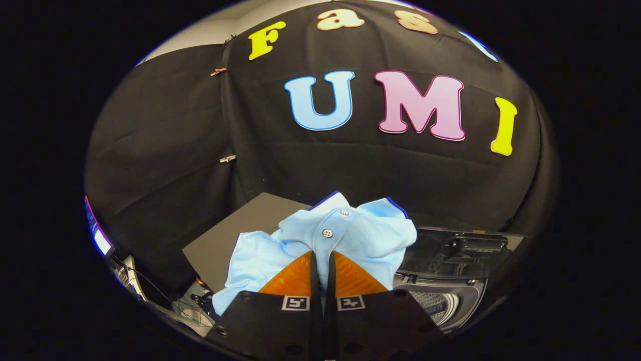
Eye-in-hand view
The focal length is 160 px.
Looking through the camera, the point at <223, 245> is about 33 cm away.
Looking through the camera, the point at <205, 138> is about 73 cm away.
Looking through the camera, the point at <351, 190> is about 85 cm away.
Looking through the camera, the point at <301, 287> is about 8 cm away.
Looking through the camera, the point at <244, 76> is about 64 cm away.
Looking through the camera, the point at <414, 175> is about 67 cm away.
